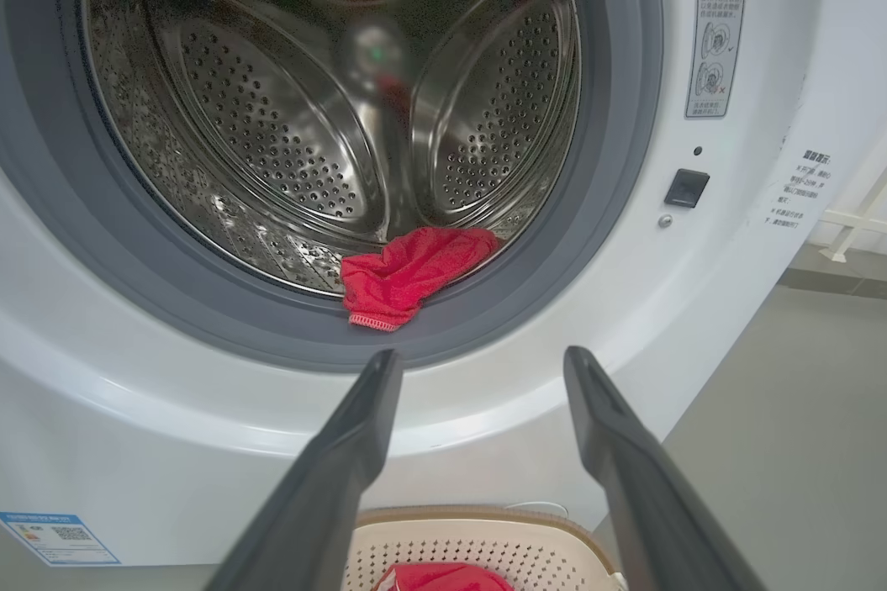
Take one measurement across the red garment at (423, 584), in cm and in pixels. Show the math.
Actual size ≈ 13.5 cm
Opposite edges: (377, 584), (507, 584)
Apparent size = 507 − 377 = 130 px
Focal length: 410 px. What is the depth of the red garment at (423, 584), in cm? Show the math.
Distance from the camera = focal length × actual size / apparent size = 410 × 13.5 / 130 = 42.6 cm
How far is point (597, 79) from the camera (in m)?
0.214
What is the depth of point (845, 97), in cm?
20.4
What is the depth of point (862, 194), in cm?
116.7
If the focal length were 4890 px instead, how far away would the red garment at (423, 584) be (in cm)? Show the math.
Distance from the camera = focal length × actual size / apparent size = 4890 × 13.5 / 130 = 507.8 cm
